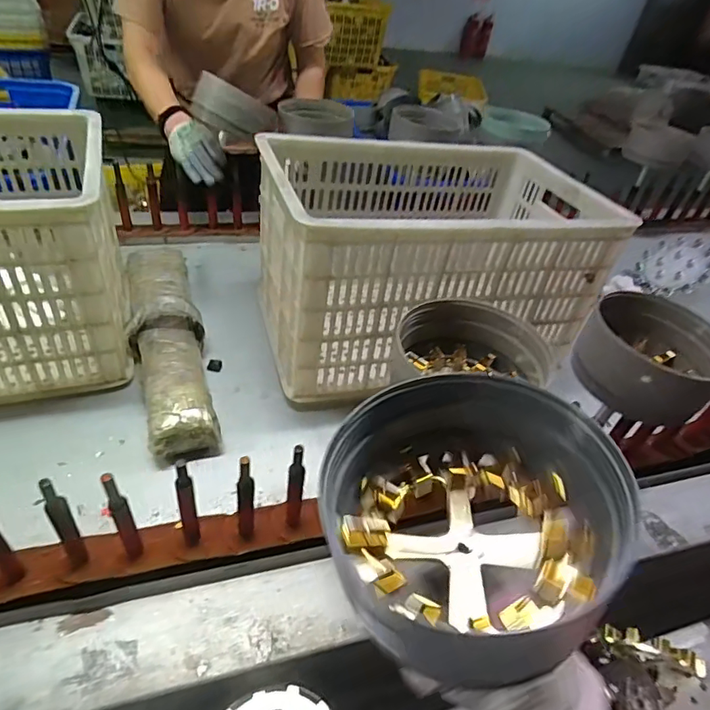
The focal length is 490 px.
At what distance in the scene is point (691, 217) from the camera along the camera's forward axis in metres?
1.569

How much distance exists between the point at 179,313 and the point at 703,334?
64.5 centimetres

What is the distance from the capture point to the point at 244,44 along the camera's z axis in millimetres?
1143

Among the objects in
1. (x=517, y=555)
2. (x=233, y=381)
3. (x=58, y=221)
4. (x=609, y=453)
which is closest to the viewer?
(x=609, y=453)

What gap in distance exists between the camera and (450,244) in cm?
60.3

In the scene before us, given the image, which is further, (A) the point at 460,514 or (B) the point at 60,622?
(B) the point at 60,622

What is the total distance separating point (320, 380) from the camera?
0.683 metres

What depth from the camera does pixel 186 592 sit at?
48.7 cm

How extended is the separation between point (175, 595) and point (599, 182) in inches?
62.67

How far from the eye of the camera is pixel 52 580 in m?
0.462

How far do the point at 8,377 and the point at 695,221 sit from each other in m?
1.875

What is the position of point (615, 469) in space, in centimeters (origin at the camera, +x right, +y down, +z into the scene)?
(12.1, 5.3, 22.9)

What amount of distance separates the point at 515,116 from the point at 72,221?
36.50 inches

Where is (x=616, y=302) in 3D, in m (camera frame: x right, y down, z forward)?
(0.317, -0.063, 0.598)

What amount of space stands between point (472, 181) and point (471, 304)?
48.9cm

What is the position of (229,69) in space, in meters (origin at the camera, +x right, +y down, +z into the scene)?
(-0.298, -0.676, 1.168)

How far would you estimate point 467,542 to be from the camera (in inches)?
10.68

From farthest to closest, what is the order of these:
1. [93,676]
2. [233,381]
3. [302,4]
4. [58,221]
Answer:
[302,4]
[233,381]
[58,221]
[93,676]

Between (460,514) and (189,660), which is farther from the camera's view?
(189,660)

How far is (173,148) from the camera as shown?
0.923 metres

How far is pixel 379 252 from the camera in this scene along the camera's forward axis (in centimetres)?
58.4

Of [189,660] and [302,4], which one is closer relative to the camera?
[189,660]

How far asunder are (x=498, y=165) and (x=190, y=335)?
0.604 meters
